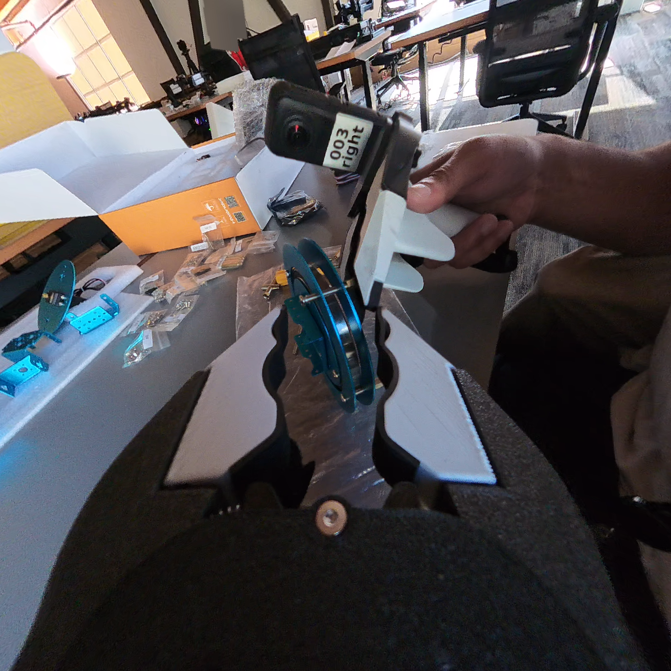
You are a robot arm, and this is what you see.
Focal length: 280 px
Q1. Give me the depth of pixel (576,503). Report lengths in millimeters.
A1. approx. 243 millimeters

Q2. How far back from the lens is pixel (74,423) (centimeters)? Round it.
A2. approx. 29 centimeters

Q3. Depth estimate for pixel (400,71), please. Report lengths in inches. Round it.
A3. approx. 154 inches

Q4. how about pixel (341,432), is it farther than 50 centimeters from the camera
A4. no

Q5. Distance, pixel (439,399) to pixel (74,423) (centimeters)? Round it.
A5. approx. 37 centimeters

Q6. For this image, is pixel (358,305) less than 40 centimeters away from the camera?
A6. yes

